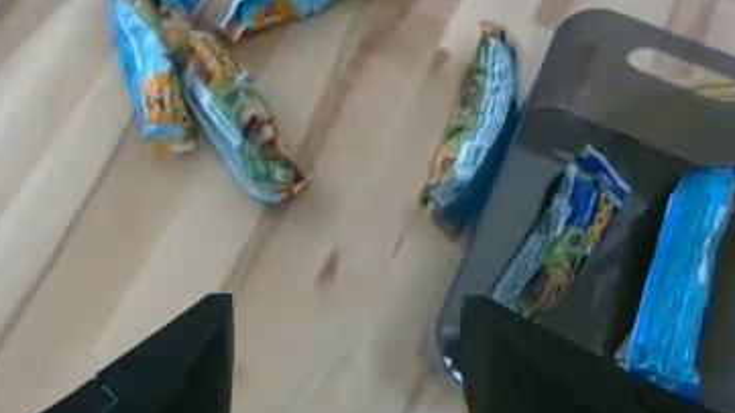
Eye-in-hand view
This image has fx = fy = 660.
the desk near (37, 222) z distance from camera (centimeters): 35.5
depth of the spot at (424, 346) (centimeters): 35.6
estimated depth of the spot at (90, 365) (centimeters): 33.5
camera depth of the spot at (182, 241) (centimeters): 36.0
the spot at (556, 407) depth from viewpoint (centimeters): 7.7
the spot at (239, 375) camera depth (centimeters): 34.2
